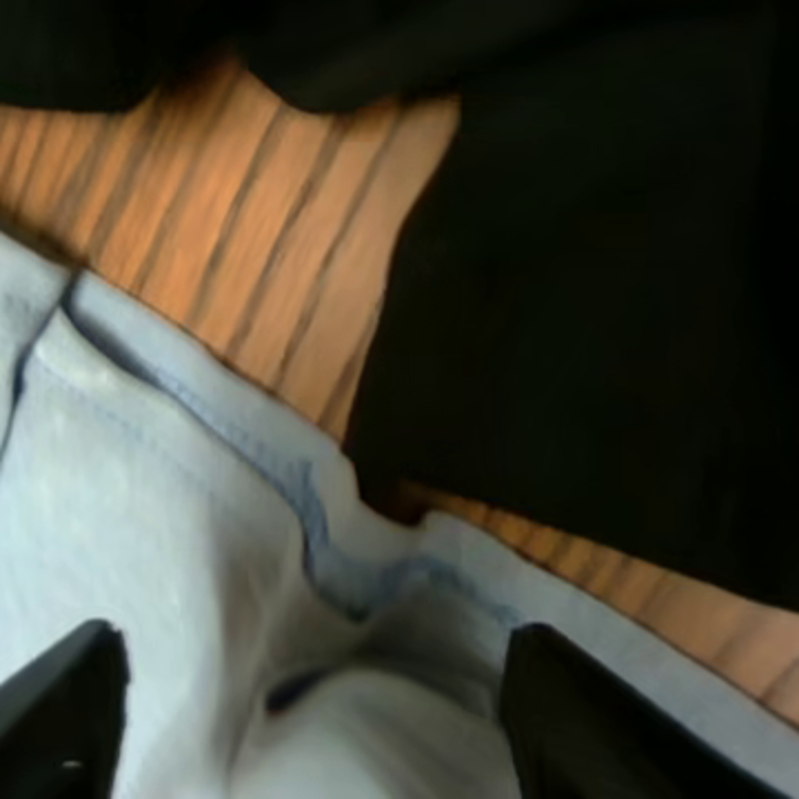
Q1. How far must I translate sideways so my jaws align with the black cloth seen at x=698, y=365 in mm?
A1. Right by 55 millimeters

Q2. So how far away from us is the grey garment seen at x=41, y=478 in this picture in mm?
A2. Roughly 135 millimeters

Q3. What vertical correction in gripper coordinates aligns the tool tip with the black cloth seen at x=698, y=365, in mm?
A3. Up by 33 millimeters

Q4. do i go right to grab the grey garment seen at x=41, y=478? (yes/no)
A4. No

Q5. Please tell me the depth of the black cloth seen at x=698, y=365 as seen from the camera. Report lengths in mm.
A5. Roughly 102 millimeters

